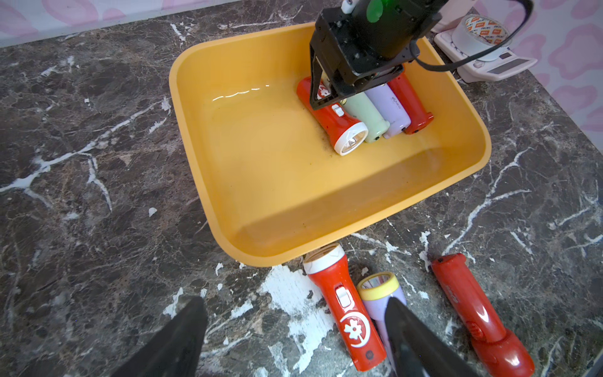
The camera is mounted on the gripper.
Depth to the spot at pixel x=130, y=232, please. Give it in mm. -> around 239mm
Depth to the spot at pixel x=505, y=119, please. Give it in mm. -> around 383mm
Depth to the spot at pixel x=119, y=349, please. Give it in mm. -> around 207mm
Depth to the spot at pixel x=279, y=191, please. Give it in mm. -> around 275mm
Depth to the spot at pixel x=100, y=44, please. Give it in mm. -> around 307mm
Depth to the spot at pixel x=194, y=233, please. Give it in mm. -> around 248mm
